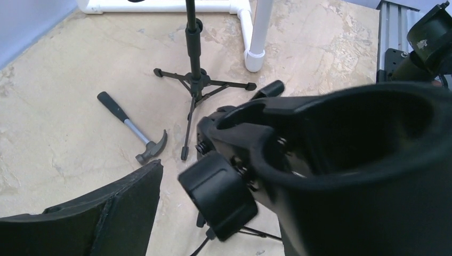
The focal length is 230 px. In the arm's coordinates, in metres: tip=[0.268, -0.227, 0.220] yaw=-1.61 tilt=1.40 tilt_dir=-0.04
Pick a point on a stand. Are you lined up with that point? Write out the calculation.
Stand: pixel (195, 80)
Spot straight below the gripper: (221, 224)
Error right in the picture ≈ -0.044 m
Error up in the picture ≈ 0.200 m
Picture right, in the arm's axes = (cos(yaw), sin(yaw)) = (cos(-1.61), sin(-1.61)) = (-0.039, -0.999)
Picture up, in the arm's axes = (-sin(yaw), cos(yaw)) = (0.999, -0.039)
Move = error right × picture right + error up × picture up = -0.044 × (-0.039, -0.999) + 0.200 × (0.999, -0.039) = (0.202, 0.036) m
Goal = tip + move = (0.268, -0.227) + (0.202, 0.036) = (0.470, -0.191) m
Distance to move = √(0.202² + 0.036²) = 0.205 m
Lined up (within 0.02 m)? 0.205 ≥ 0.02, so no
